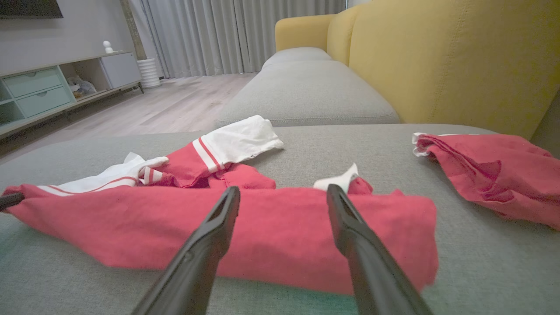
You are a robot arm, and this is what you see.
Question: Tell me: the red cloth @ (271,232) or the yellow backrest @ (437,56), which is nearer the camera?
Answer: The red cloth

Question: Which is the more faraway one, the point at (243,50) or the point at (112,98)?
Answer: The point at (243,50)

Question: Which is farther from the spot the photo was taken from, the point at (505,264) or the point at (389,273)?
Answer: The point at (505,264)

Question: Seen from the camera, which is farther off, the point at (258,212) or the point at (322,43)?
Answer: The point at (322,43)

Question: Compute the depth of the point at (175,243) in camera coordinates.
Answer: Roughly 165mm

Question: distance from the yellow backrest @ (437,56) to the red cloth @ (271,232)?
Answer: Roughly 576mm

